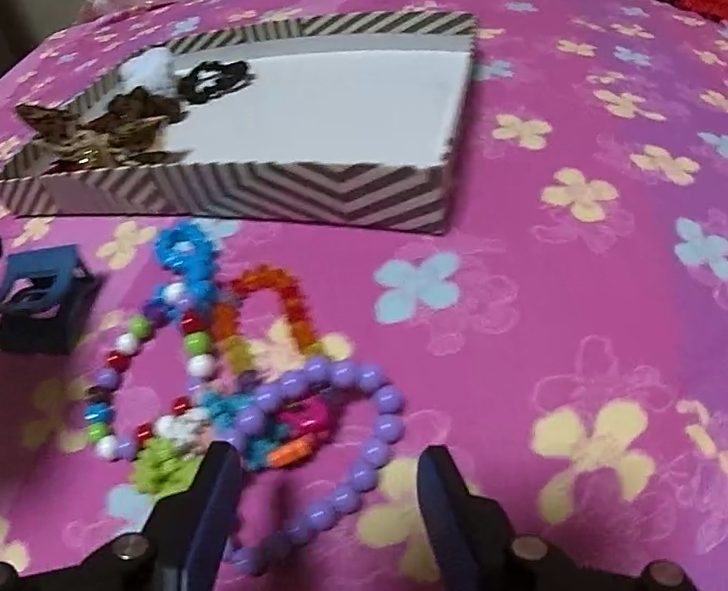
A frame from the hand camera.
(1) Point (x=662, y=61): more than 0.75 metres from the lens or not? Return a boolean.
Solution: false
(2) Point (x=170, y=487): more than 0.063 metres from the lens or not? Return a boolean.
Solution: true
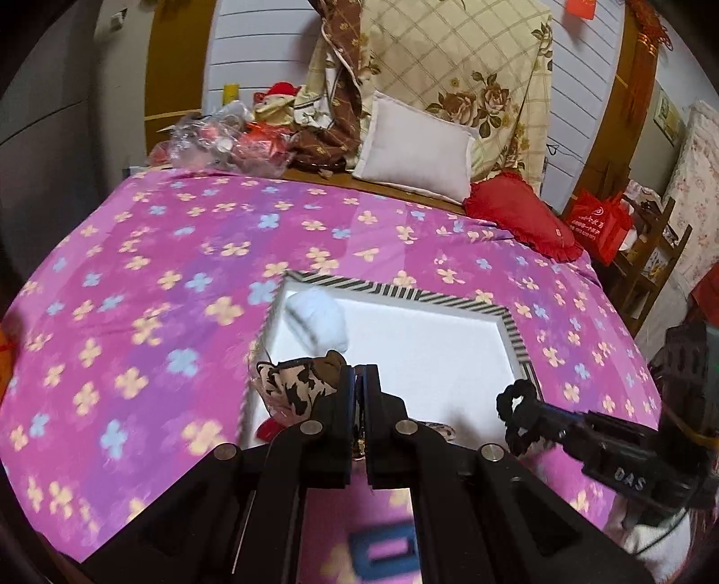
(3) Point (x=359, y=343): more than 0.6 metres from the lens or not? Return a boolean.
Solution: false
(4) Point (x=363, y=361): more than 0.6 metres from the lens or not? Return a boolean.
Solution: false
